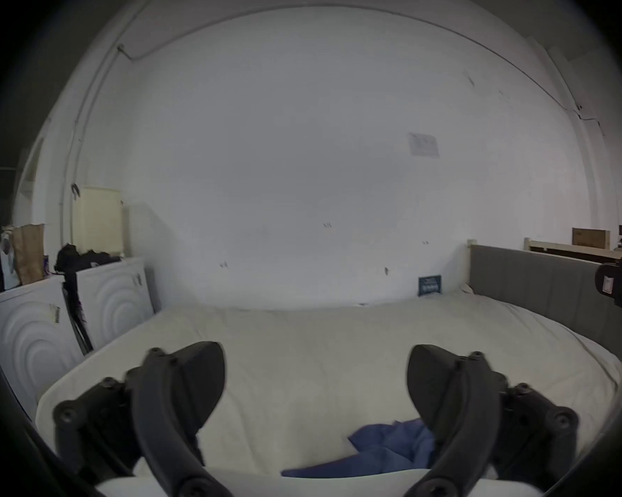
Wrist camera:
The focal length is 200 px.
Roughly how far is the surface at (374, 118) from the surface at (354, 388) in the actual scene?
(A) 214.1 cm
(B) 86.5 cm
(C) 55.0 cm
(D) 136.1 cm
D
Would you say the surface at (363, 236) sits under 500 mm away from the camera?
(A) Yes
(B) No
B
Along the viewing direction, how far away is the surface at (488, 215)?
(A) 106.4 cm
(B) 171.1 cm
A
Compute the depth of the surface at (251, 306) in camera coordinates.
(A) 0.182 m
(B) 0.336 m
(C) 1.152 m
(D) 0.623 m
C
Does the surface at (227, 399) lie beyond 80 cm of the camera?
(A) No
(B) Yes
A
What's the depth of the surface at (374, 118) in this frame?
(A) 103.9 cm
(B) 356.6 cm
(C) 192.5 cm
A
